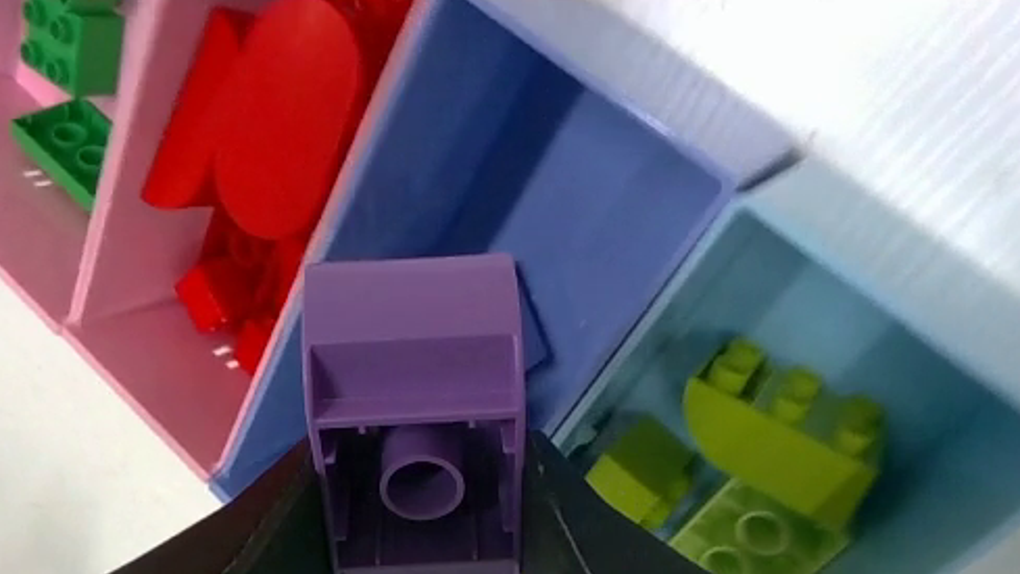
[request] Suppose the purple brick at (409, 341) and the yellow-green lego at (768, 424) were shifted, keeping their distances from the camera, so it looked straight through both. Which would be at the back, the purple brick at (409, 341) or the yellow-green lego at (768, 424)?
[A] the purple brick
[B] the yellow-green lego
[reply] [B]
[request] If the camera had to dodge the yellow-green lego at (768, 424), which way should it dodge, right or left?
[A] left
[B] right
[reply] [A]
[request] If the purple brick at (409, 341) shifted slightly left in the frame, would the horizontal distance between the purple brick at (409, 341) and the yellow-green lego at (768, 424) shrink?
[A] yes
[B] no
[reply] [B]
